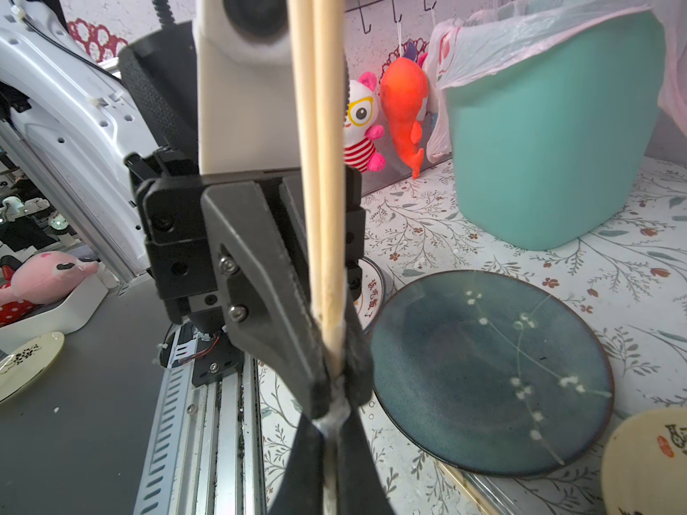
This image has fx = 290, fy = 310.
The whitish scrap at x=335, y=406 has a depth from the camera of 0.078m.
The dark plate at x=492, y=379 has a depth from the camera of 0.292m.
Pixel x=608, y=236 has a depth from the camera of 0.401m.
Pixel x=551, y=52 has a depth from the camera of 0.269m.
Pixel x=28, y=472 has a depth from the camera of 0.348m.
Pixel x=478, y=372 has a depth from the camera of 0.300m.
